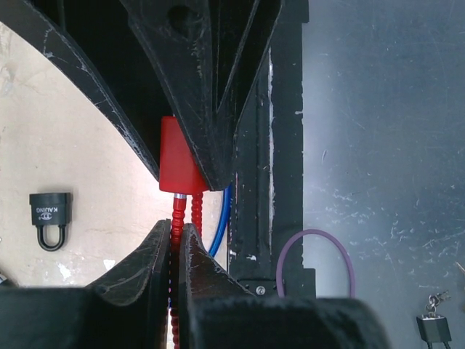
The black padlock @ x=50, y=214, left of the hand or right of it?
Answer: Left.
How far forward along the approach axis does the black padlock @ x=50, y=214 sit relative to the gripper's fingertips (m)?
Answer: About 0.184 meters.
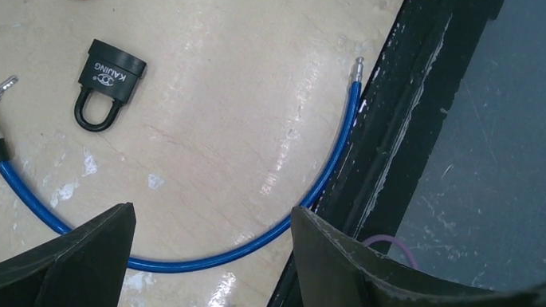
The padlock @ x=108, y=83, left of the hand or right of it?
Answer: Left.
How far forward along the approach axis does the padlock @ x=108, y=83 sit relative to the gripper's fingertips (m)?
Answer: About 0.203 meters.
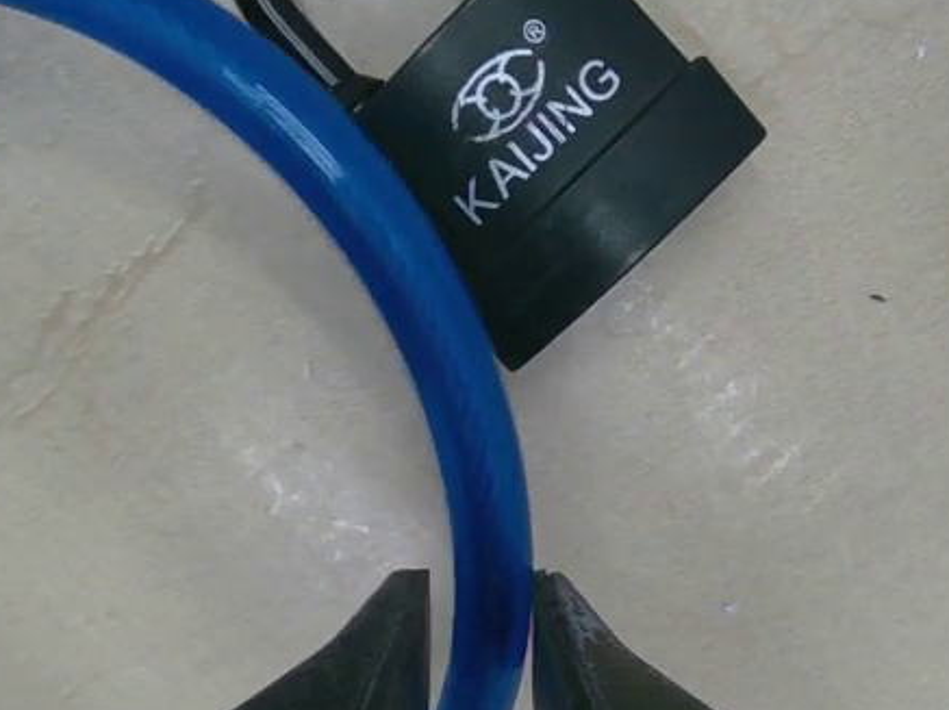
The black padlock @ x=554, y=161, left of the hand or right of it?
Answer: Right.
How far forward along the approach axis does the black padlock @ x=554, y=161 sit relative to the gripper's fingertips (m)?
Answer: About 0.048 meters.
